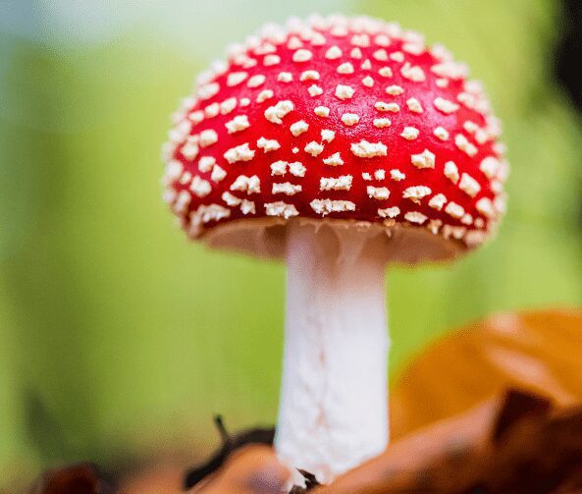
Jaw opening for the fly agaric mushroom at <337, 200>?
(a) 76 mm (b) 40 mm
(a) 76 mm
